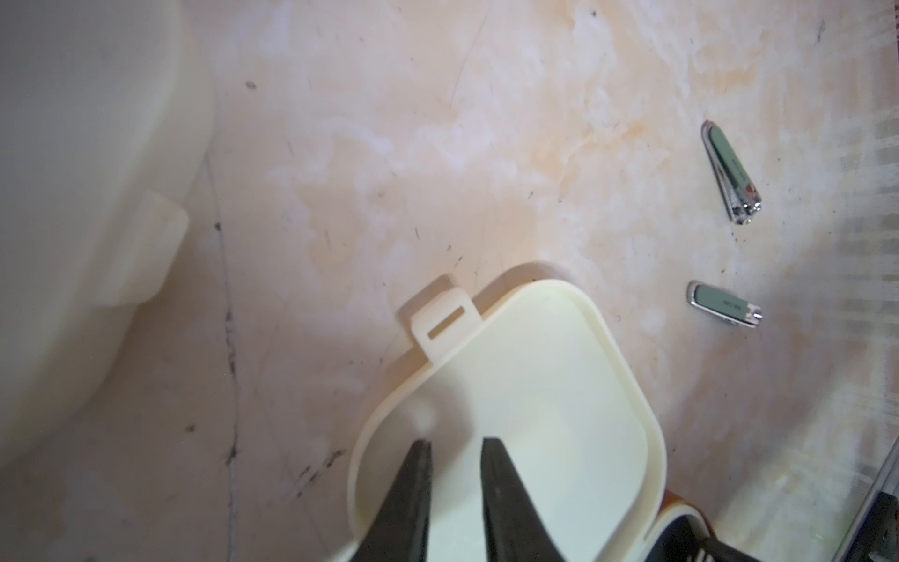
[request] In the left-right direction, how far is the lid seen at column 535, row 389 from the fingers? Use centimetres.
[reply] right 3.0 cm
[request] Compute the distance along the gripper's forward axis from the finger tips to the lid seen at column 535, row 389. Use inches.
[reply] 0.9 in
